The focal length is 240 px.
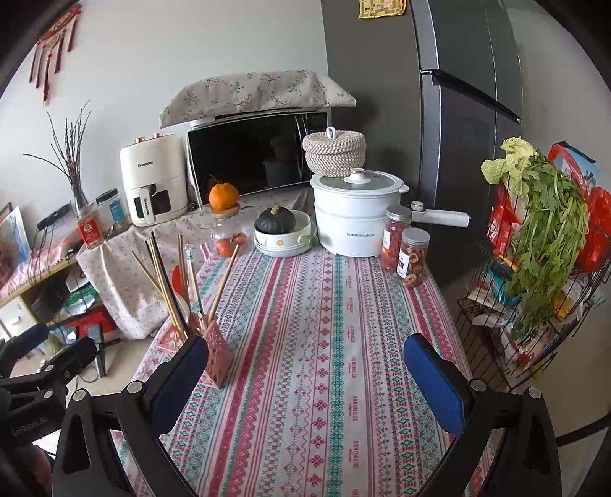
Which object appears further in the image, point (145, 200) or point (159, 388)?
point (145, 200)

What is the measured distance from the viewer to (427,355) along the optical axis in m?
0.086

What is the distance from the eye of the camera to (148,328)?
0.686 meters

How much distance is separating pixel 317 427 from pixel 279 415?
0.181 ft

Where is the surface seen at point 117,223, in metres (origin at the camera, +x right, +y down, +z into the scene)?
(-0.651, -0.156, 0.601)

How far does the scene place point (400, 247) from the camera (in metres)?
0.456

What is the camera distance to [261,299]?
48.2 centimetres

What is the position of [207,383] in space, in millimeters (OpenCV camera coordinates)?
(-154, 176, 309)

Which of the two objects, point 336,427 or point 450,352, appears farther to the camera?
point 450,352

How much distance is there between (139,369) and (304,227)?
500mm

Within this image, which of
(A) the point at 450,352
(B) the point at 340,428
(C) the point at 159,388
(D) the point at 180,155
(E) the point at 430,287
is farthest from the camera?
(D) the point at 180,155

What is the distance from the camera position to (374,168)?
790 millimetres

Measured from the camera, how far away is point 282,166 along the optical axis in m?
0.699

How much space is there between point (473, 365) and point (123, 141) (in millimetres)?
1410

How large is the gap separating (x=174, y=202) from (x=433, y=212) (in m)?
0.772

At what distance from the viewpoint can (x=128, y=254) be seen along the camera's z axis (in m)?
0.634

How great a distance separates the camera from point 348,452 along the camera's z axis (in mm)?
225
